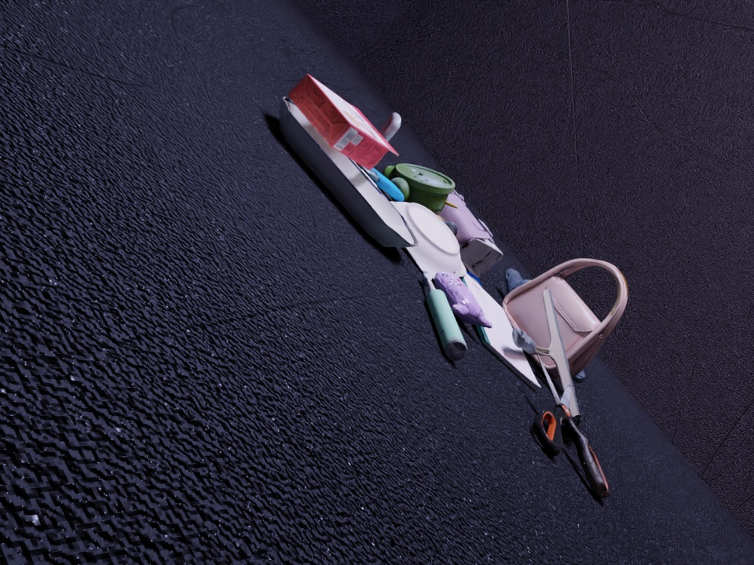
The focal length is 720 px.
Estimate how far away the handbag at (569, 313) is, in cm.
138.4
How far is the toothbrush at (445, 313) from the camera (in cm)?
91.4
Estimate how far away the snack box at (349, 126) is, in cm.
100.5
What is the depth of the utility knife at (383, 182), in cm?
111.9
